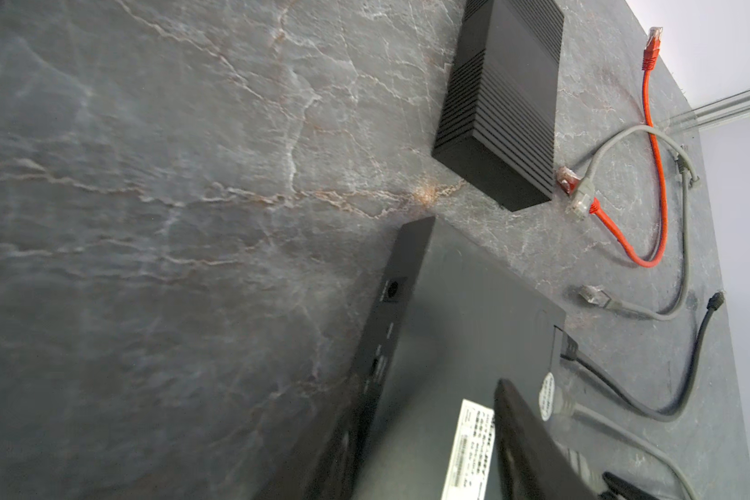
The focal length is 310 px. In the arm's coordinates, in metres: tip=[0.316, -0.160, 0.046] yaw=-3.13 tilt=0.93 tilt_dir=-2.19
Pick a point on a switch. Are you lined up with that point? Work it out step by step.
Switch: at (450, 334)
Going straight down, the gripper lands at: (403, 398)
Gap right in the picture ≈ 0.021 m
Gap up in the picture ≈ 0.017 m
Picture right, in the arm's axes = (cos(yaw), sin(yaw)) = (cos(-3.13), sin(-3.13)) = (-1.000, -0.012)
Picture up, in the arm's axes = (-sin(yaw), cos(yaw)) = (0.012, -1.000)
Move = gap right · picture right + gap up · picture up = 0.021 · (-1.000, -0.012) + 0.017 · (0.012, -1.000) = (-0.021, -0.017) m
New position = tip + move = (0.316, -0.160) + (-0.021, -0.017) = (0.295, -0.177) m
Distance to move = √((-0.021)² + (-0.017)²) = 0.027 m
Lined up (within 0.02 m)? 0.027 ≥ 0.02, so no
